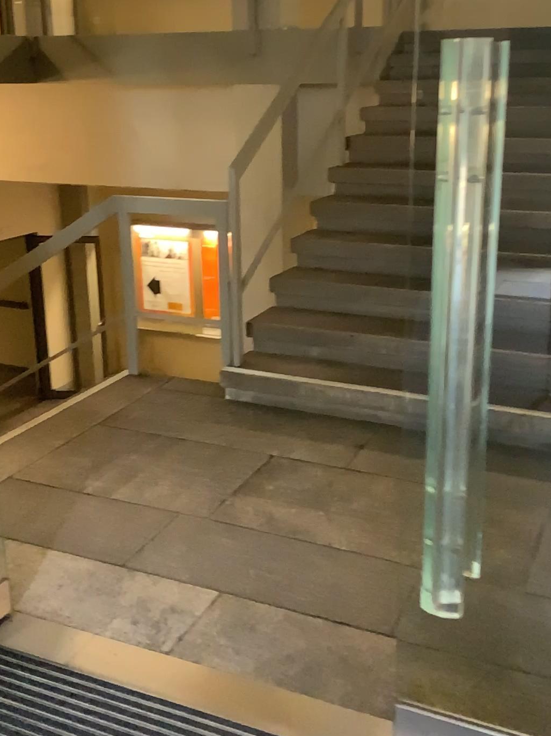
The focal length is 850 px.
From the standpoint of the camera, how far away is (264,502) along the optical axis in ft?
10.3

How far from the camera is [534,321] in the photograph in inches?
152

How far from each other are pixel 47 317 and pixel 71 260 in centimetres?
34

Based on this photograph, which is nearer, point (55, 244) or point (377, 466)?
point (377, 466)

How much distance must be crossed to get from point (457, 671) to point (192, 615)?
0.75m

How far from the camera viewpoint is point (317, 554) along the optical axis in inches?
110

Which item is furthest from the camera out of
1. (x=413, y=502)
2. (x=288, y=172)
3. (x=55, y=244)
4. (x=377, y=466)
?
(x=288, y=172)

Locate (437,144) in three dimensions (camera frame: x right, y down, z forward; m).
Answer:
(0.39, -0.53, 1.99)

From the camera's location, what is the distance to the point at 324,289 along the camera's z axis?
14.5 feet

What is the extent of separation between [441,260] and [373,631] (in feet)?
3.79

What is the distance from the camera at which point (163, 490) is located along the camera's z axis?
127 inches

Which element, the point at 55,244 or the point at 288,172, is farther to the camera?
the point at 288,172

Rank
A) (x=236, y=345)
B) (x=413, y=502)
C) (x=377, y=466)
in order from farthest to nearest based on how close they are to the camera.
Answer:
(x=236, y=345) → (x=377, y=466) → (x=413, y=502)

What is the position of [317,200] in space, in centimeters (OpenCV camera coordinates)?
(24, -97, 491)

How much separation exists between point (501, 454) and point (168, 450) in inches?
53.9

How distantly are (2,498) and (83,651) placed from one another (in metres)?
1.04

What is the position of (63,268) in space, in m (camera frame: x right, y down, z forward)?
(-1.10, -0.51, 4.42)

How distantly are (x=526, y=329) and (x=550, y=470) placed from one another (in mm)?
787

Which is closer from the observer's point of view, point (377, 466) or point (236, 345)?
point (377, 466)

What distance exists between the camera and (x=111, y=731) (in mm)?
2064

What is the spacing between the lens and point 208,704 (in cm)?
214

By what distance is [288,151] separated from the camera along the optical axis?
4721 millimetres

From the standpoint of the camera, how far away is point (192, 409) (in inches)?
159
